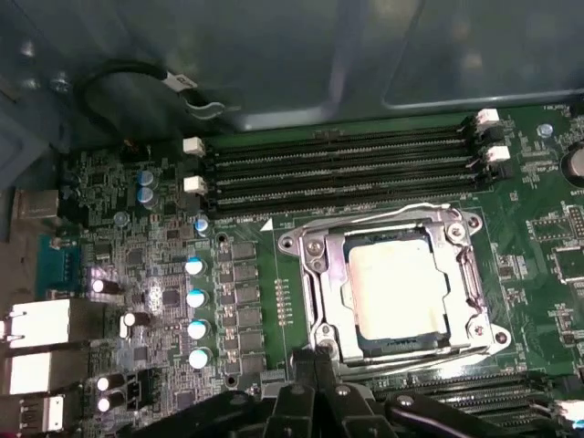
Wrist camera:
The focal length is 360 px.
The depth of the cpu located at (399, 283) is 166 mm.
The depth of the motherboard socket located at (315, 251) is 173 mm.
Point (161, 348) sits 166 mm from the camera.
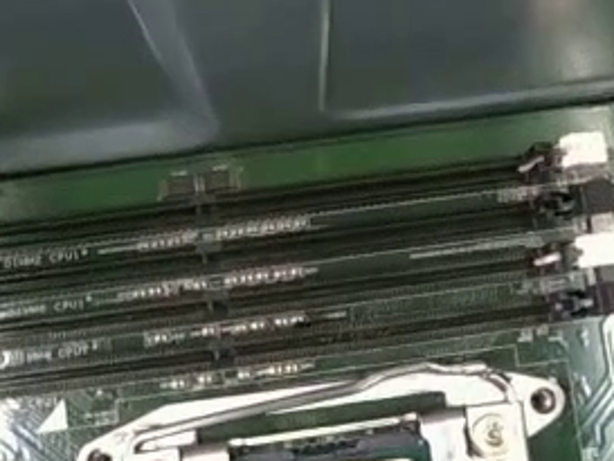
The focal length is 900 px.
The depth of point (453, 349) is 189 mm.
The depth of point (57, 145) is 188 mm.
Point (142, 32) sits 135 mm from the camera.
